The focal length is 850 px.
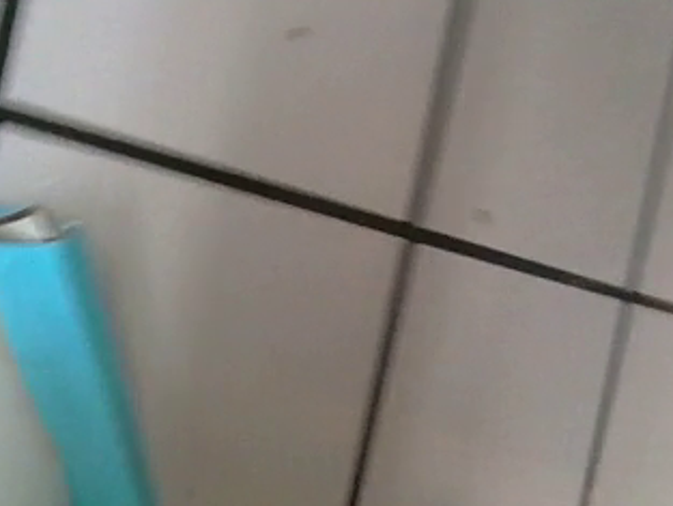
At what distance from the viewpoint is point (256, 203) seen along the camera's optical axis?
0.17m

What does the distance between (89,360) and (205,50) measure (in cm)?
6.3

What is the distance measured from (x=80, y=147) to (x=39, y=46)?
0.02 metres

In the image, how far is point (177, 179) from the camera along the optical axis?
0.16 meters

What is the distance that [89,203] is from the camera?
15.0 cm

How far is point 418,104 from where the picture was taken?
0.20 metres

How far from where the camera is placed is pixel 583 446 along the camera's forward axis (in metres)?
0.26

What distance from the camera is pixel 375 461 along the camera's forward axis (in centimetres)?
20.3

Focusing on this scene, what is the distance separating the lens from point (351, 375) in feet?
0.64

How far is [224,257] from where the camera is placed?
0.556 ft

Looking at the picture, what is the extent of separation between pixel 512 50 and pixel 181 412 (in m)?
0.12

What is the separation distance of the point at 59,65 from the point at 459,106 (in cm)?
10.0

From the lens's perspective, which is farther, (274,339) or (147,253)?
(274,339)

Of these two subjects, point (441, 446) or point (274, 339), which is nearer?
point (274, 339)

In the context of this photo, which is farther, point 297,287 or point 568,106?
point 568,106

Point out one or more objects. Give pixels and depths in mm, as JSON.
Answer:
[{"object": "teal strip", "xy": [87, 386], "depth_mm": 139}]

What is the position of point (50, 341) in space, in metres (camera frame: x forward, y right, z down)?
(0.139, -0.047, 0.015)

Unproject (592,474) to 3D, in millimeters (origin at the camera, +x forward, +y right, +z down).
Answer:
(265, 80, 70)
